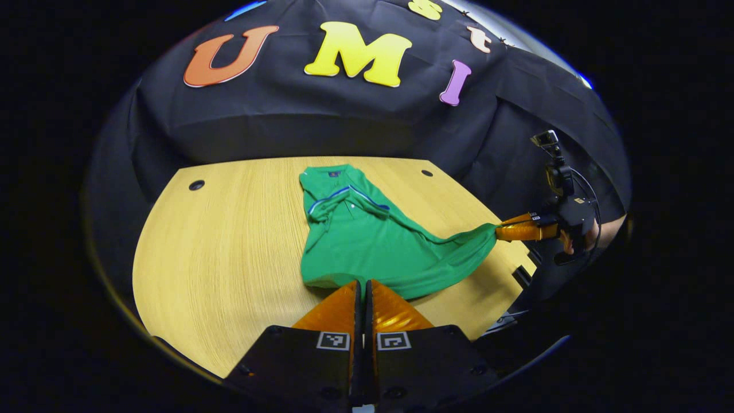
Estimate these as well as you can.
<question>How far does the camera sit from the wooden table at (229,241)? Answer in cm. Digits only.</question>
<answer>27</answer>
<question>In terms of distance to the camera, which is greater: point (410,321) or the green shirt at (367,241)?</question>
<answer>green shirt at (367,241)</answer>
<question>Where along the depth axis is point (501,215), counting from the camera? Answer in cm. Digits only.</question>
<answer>97</answer>
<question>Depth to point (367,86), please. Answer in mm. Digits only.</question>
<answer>486</answer>
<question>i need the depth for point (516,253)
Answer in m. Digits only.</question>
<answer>0.42</answer>
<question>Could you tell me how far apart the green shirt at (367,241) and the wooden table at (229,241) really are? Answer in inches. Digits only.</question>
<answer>10</answer>
